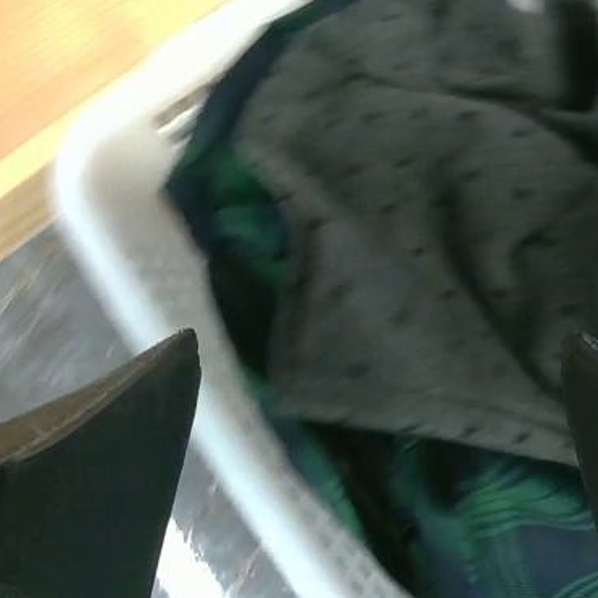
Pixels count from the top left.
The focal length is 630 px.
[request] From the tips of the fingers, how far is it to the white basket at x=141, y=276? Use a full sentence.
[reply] The separation between the fingertips and the white basket at x=141, y=276 measures 13.0 centimeters.
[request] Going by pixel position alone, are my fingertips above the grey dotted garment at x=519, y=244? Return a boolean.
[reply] False.
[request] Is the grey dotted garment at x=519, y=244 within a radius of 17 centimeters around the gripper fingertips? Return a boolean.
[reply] true
